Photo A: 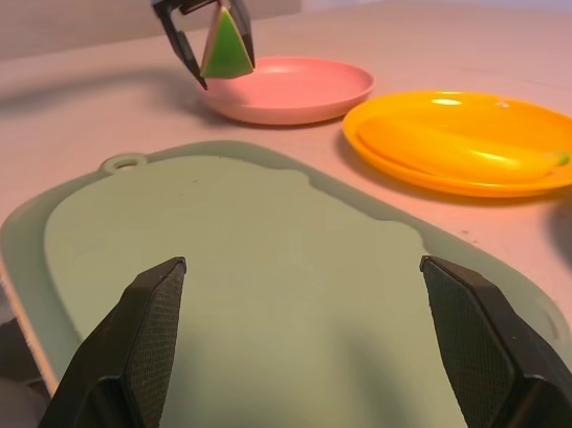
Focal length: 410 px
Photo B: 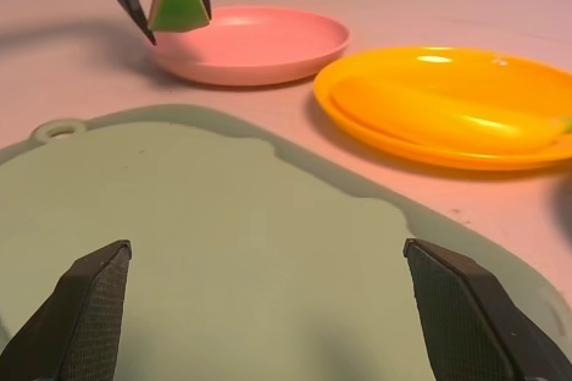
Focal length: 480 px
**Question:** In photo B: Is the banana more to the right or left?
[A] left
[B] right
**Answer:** B

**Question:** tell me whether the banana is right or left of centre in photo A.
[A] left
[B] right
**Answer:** B

